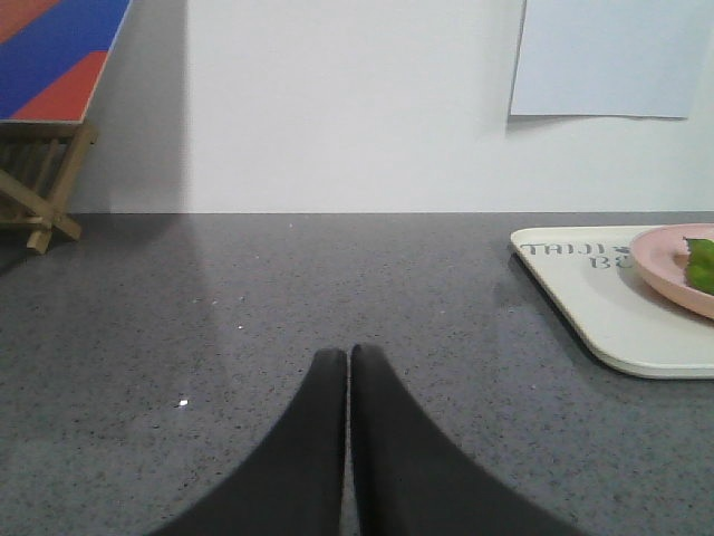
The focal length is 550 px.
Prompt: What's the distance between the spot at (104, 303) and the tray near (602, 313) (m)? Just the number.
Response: 0.390

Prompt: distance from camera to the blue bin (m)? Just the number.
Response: Not found

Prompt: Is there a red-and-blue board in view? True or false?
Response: True

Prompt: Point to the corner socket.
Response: Not in this picture

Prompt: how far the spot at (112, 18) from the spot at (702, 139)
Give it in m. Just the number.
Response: 0.661

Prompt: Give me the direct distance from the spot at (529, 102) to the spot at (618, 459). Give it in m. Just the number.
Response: 0.458

